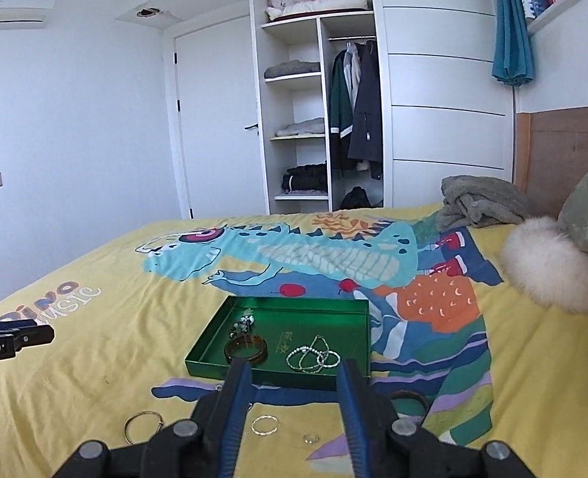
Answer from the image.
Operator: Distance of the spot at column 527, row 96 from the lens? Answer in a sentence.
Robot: From the lens, the spot at column 527, row 96 is about 1.160m away.
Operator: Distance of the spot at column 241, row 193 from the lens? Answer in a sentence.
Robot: From the lens, the spot at column 241, row 193 is about 2.667m away.
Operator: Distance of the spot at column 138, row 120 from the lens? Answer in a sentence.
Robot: From the lens, the spot at column 138, row 120 is about 2.331m away.
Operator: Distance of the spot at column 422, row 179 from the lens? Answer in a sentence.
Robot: From the lens, the spot at column 422, row 179 is about 1.632m away.
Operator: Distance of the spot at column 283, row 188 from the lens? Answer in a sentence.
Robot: From the lens, the spot at column 283, row 188 is about 2.115m away.
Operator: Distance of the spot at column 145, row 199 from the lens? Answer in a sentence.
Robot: From the lens, the spot at column 145, row 199 is about 2.500m away.
